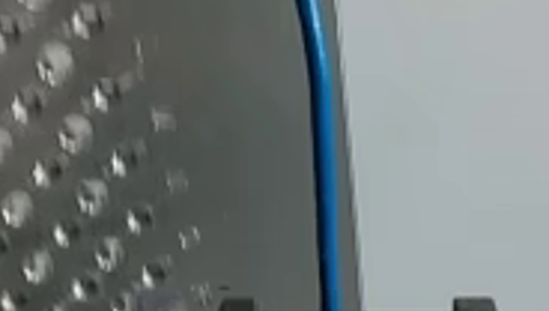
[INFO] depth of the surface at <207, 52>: 24 centimeters
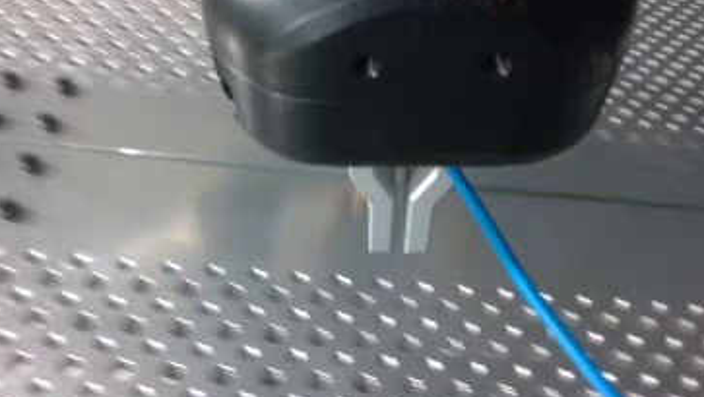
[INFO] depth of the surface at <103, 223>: 29 centimeters
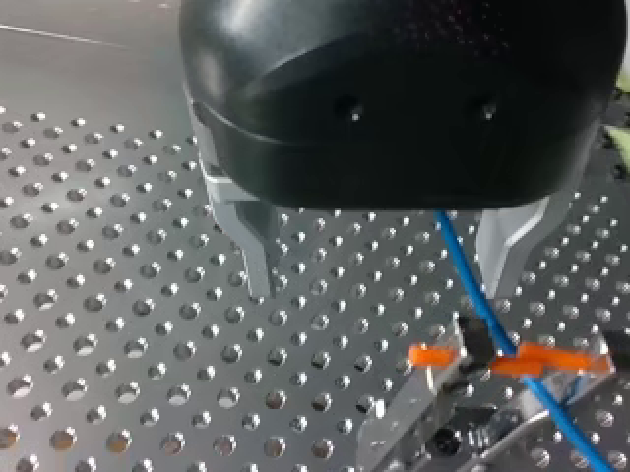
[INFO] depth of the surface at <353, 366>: 27 centimeters
